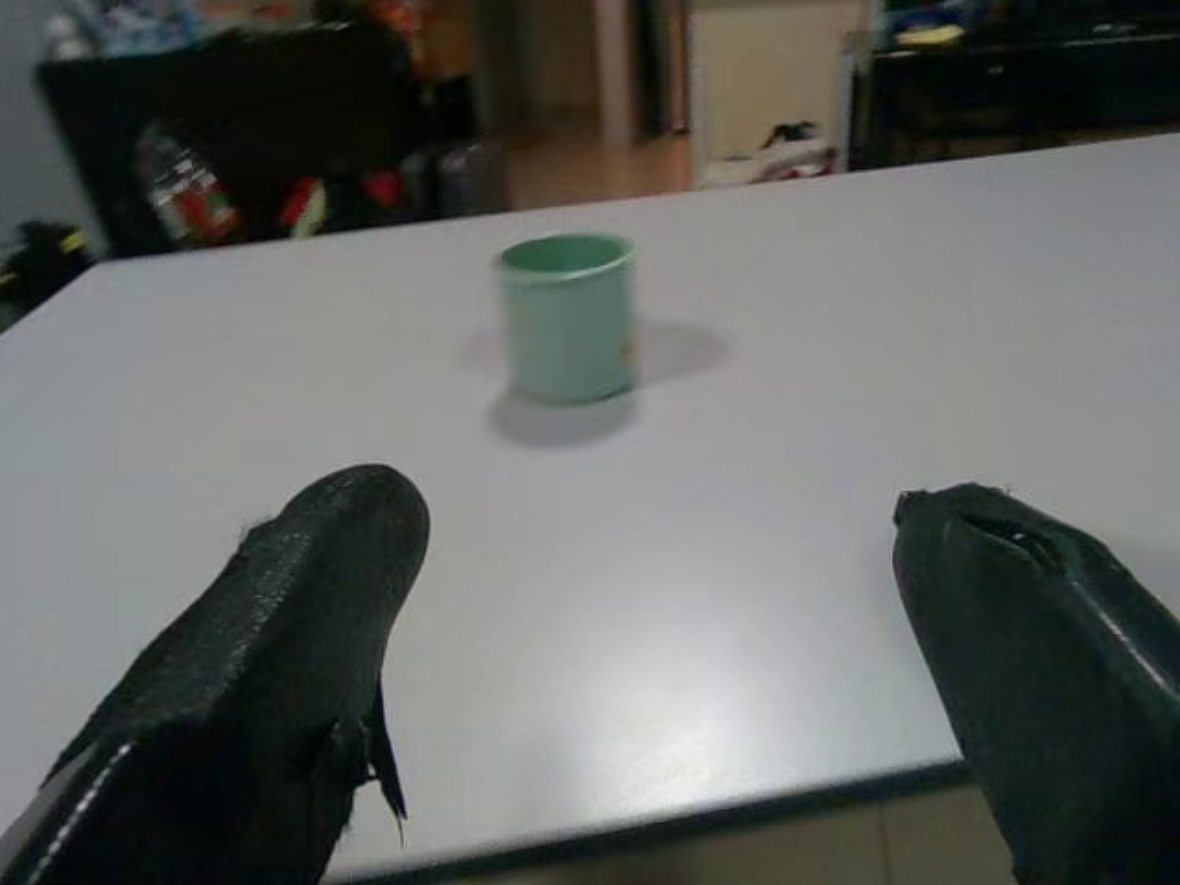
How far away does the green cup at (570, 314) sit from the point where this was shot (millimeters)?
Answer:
approximately 364 mm
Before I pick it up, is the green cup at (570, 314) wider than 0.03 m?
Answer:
yes
